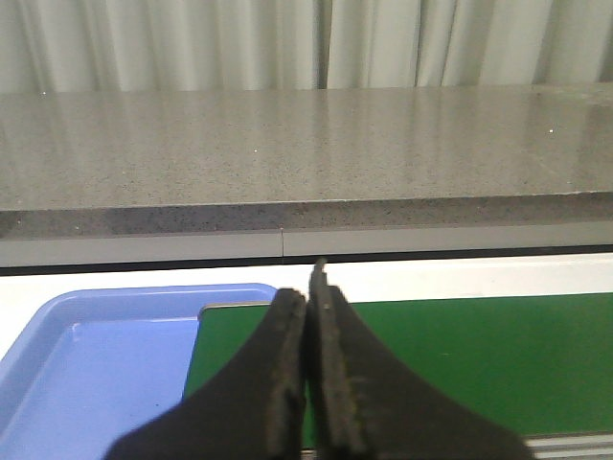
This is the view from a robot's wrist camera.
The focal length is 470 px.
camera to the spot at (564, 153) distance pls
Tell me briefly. The distance from the camera to the spot at (564, 153) is 70.4 centimetres.
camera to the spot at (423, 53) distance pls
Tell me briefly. The distance from the camera to the spot at (423, 53) is 116.0 centimetres.
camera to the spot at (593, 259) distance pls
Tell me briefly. The distance from the camera to the spot at (593, 259) is 62.4 centimetres.
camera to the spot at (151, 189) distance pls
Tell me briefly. The distance from the camera to the spot at (151, 189) is 62.6 centimetres.
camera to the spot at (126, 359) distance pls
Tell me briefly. The distance from the camera to the spot at (126, 359) is 47.8 centimetres.
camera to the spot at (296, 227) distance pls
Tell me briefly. The distance from the camera to the spot at (296, 227) is 60.7 centimetres.
